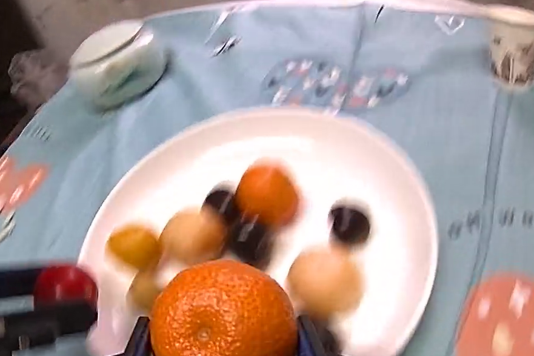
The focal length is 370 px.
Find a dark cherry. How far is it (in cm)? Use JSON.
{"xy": [350, 225], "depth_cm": 23.1}
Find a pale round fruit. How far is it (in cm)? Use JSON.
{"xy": [323, 277], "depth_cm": 20.5}
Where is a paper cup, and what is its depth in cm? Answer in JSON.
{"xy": [515, 28], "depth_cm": 23.6}
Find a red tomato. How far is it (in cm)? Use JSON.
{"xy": [60, 283], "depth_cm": 15.7}
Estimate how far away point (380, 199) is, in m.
0.247
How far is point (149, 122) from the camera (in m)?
0.411
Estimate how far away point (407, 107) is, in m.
0.314
